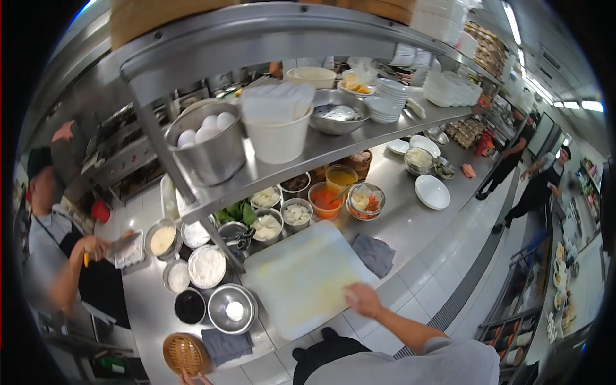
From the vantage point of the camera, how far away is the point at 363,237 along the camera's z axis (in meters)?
0.779

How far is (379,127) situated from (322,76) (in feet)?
0.762

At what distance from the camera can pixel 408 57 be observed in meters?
0.292

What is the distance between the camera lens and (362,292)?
0.530m

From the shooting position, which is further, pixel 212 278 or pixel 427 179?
pixel 427 179

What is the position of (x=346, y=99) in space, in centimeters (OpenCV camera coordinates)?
(8.2, -26.6, 43.8)

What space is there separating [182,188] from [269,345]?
1.868 feet

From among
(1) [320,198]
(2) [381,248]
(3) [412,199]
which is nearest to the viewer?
(2) [381,248]

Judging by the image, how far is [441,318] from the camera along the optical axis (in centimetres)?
125.4

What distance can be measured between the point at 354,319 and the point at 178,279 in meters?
1.236

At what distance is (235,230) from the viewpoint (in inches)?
27.79

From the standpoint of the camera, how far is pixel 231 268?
665 mm

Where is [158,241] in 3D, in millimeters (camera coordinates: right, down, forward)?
(-596, 137, 573)

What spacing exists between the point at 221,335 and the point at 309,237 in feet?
1.629

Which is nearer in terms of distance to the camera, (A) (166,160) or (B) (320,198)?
(A) (166,160)

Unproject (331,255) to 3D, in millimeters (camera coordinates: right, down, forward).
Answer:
(65, 184, 716)

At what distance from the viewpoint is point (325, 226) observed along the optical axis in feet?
2.572

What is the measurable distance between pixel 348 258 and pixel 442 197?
602mm

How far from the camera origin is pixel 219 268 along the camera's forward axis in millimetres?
623

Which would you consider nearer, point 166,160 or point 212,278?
point 166,160

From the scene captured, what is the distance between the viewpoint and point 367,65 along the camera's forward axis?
47.3 cm

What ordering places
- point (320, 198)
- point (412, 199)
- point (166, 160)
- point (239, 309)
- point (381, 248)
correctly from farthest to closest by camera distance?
point (412, 199), point (320, 198), point (381, 248), point (239, 309), point (166, 160)

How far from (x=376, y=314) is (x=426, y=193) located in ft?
2.194
